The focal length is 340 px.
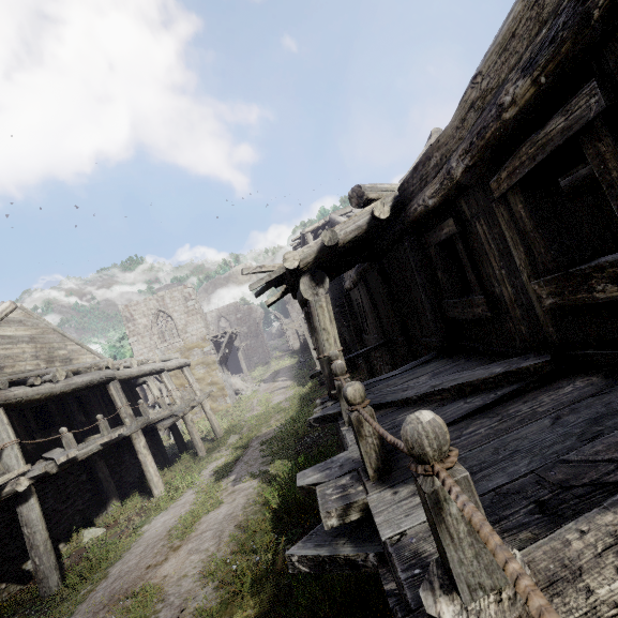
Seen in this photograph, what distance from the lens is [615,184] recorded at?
2.25 metres

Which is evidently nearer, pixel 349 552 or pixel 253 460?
pixel 349 552

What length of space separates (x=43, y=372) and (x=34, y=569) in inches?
215

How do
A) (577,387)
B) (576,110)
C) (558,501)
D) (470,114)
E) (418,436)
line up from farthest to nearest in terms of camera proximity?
(470,114)
(577,387)
(576,110)
(558,501)
(418,436)

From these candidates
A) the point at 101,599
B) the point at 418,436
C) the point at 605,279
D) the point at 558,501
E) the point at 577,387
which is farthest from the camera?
the point at 101,599

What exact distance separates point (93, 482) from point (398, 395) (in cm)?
1385

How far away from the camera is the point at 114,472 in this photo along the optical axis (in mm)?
14657

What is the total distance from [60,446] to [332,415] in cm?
1257

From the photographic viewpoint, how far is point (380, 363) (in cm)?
1323

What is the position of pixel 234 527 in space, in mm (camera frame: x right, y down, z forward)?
(-1551, 4557, 7383)

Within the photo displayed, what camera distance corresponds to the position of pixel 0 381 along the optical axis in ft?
31.2

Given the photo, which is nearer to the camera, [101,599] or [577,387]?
[577,387]

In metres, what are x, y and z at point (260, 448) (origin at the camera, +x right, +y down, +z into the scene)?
(-1.82, 5.32, 13.43)

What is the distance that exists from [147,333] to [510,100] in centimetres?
3095

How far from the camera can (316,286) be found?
6.32 metres

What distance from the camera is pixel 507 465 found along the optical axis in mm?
2216

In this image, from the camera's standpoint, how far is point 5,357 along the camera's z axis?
12.7 meters

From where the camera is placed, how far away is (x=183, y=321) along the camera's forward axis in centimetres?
2986

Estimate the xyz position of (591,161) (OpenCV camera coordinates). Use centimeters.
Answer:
(203, -106, 236)

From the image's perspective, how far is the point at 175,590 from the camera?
19.8 ft

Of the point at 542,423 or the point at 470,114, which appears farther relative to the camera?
the point at 470,114

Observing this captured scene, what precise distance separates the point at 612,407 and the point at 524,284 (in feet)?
5.23

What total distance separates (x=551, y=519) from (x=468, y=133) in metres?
3.57
